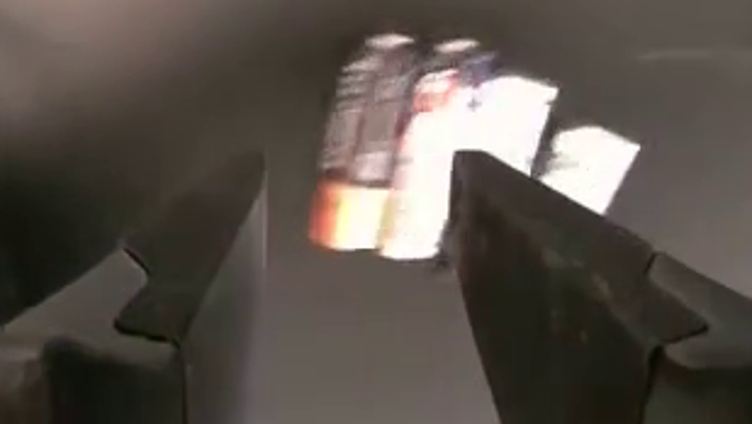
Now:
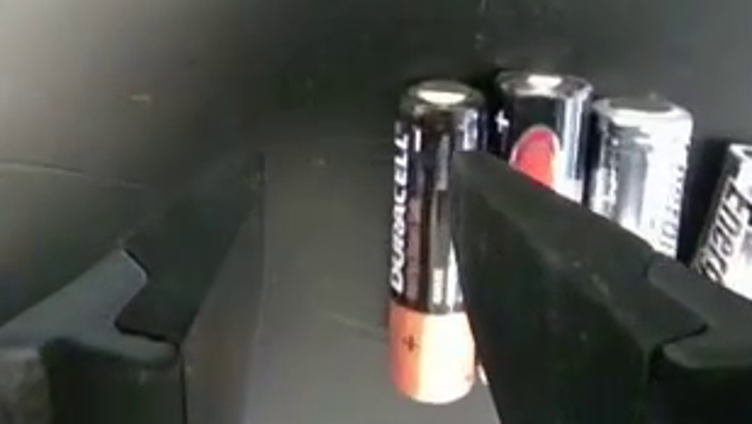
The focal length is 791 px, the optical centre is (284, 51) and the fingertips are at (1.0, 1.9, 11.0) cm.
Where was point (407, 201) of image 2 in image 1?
[350, 108]
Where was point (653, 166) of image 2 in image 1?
[525, 113]
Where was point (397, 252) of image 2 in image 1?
[335, 141]
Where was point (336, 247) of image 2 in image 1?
[287, 127]
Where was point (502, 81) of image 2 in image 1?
[435, 38]
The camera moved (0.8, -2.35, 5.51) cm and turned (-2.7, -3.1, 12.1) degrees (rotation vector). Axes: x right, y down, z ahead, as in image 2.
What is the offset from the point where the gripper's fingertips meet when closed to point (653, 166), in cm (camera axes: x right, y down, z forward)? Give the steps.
Match in image 1: (525, 113)
Lens distortion: small
Without the rotation = (525, 113) rotated by (2.7, 3.1, -12.1) degrees = (576, 19)
Shift in y = 19 - 166 = -147 px
Pixels from centre = 19 - 51 = -32 px
Depth = (focal length * move down - pixels from centre * move ahead) / shift = (791 * (-2.35) - (-32) * 5.51) / (-147) = (-1858.85 - (-176.32)) / (-147) = -1682.53 / (-147) = 11.4 cm
Right of the camera = (x - centre x) * depth / focal length = (653 - 284) * 11.4 / 791 = 5.3 cm
Down from the camera = (y - centre y) * depth / focal length = (166 - 51) * 11.4 / 791 = 1.7 cm
From the fingertips = (right, down, depth) - fingertips = (5.3, 1.7, 11.4) - (1.0, 1.9, 11.0) = (4.3, -0.2, 0.4) cm
Is that point where the fingertips would close? maybe
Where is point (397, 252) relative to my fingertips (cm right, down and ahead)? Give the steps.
Match in image 1: (335, 141)
Lens distortion: small
Without the rotation = (335, 141) rotated by (2.7, 3.1, -12.1) degrees = (391, 87)
Shift in y = 87 - 252 = -165 px
Pixels from centre = 87 - 51 = 36 px
Depth = (focal length * move down - pixels from centre * move ahead) / shift = (791 * (-2.35) - 36 * 5.51) / (-165) = (-1858.85 - 198.36) / (-165) = -2057.21 / (-165) = 12.5 cm
Right of the camera = (x - centre x) * depth / focal length = (397 - 284) * 12.5 / 791 = 1.8 cm
Down from the camera = (y - centre y) * depth / focal length = (252 - 51) * 12.5 / 791 = 3.2 cm
From the fingertips = (right, down, depth) - fingertips = (1.8, 3.2, 12.5) - (1.0, 1.9, 11.0) = (0.8, 1.3, 1.5) cm
Is that point where the fingertips would close? maybe
